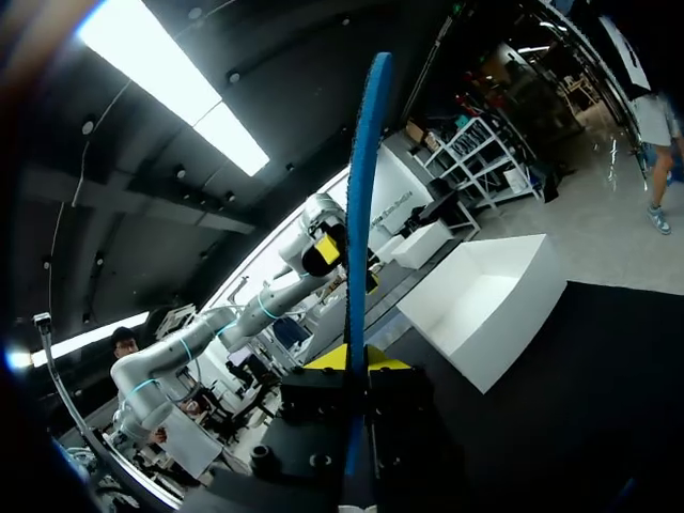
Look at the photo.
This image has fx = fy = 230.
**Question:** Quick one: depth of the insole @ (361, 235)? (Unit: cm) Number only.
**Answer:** 8

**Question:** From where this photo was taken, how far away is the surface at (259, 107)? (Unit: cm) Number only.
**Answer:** 224

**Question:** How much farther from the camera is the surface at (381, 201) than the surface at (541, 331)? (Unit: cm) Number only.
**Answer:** 434

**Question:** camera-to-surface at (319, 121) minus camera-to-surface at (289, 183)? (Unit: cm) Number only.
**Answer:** -103

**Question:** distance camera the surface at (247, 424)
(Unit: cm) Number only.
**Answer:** 309

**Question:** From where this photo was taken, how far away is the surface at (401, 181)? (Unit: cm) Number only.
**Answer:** 467

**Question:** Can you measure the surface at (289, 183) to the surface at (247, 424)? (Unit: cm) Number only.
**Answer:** 515

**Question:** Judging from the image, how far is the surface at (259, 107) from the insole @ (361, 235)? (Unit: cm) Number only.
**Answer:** 326

